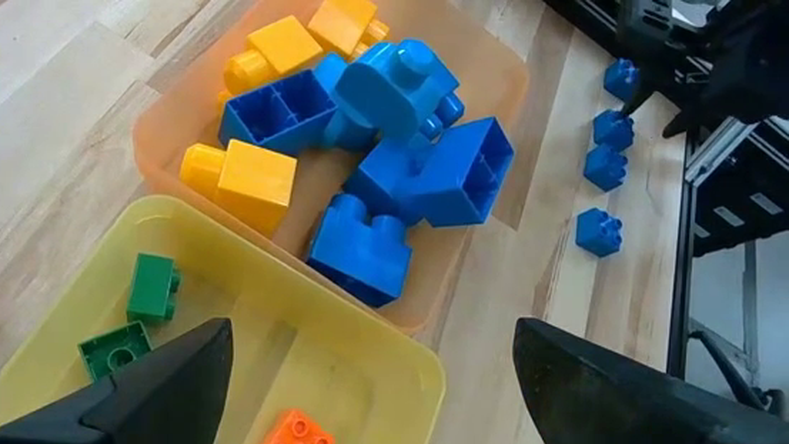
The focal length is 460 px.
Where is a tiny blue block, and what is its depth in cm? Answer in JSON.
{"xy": [599, 227], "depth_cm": 40.1}
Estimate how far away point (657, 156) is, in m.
0.504
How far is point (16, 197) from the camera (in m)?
0.261
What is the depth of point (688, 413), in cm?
6.3
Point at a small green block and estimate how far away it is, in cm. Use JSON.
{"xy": [156, 276], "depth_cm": 24.1}
